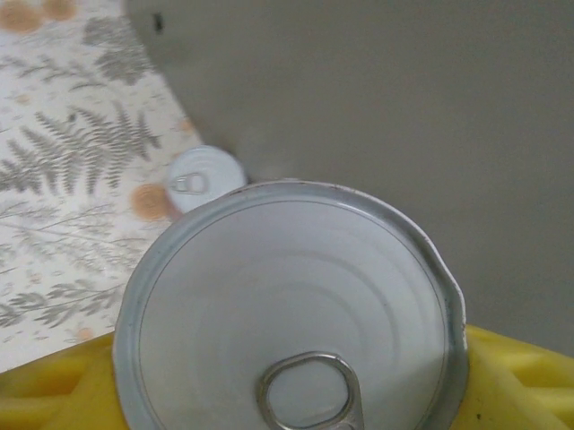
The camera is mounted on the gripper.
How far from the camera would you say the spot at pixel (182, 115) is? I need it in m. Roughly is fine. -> approx. 0.40 m
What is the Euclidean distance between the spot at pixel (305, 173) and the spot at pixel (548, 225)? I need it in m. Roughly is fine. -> approx. 0.16 m
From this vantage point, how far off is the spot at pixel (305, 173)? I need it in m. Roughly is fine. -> approx. 0.26 m
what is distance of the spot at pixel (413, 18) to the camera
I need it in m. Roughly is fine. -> approx. 0.14 m
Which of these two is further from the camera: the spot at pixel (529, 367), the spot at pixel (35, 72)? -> the spot at pixel (35, 72)
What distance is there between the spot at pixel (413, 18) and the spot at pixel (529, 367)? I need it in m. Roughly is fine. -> approx. 0.13 m
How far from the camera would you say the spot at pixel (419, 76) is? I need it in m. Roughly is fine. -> approx. 0.15 m
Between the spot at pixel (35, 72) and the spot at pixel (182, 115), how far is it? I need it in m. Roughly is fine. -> approx. 0.15 m
